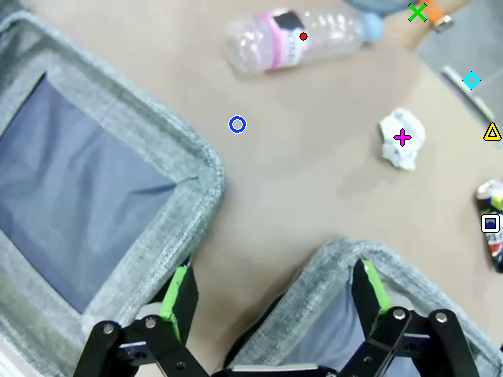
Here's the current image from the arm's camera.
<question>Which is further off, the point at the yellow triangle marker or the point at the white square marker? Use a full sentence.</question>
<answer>Between the point at the white square marker and the point at the yellow triangle marker, the one that lies farther from the camera is the point at the yellow triangle marker.</answer>
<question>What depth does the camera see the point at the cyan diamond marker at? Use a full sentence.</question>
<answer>In camera coordinates, the point at the cyan diamond marker has a depth of 132.6 centimetres.</answer>
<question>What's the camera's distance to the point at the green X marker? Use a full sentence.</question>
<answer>Measured from the camera, the point at the green X marker is 31.0 centimetres away.</answer>
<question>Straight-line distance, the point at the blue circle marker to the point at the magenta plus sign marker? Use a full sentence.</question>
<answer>The distance of the point at the blue circle marker from the point at the magenta plus sign marker is about 16.7 centimetres.</answer>
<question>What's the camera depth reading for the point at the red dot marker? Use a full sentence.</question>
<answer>Relative to the camera, the point at the red dot marker sits at a depth of 22.7 centimetres.</answer>
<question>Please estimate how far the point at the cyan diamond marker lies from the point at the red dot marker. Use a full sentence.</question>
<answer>The estimated distance from the point at the red dot marker to the point at the cyan diamond marker is 183.1 centimetres.</answer>
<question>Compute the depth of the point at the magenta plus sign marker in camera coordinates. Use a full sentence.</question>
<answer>The point at the magenta plus sign marker lies at roughly 26.3 centimetres from the camera.</answer>
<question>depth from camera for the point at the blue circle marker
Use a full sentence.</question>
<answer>The camera sees the point at the blue circle marker at a depth of 26.1 centimetres.</answer>
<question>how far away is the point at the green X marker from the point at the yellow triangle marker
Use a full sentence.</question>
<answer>Taking depth into account, the point at the yellow triangle marker and the point at the green X marker are 165.8 centimetres apart.</answer>
